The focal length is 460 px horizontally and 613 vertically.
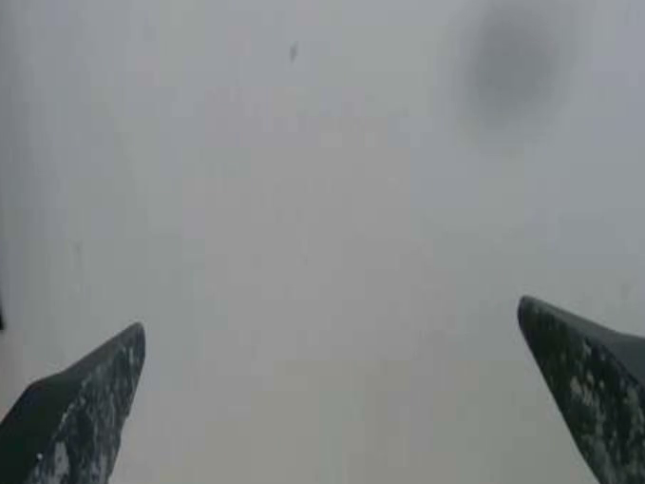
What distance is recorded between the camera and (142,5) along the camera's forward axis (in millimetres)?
423

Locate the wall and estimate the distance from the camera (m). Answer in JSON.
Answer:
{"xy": [331, 315], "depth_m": 0.494}

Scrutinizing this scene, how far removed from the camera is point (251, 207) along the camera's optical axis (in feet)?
1.52

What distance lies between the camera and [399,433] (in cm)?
52.7

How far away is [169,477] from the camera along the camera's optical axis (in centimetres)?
46.6

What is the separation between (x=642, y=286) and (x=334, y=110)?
427 millimetres

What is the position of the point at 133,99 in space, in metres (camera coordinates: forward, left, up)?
(0.427, 0.177, 0.099)

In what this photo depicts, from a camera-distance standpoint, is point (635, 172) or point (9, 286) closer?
point (9, 286)

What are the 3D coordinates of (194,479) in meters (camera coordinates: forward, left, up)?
(0.473, 0.137, -0.189)

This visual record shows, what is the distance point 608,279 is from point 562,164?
127 mm

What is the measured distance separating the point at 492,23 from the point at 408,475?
388 mm

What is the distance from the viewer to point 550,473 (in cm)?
58.4

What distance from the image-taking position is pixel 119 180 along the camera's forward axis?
430mm

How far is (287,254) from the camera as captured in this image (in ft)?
1.56

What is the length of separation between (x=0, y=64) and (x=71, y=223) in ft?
0.39

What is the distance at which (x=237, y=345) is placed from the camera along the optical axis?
47.2cm
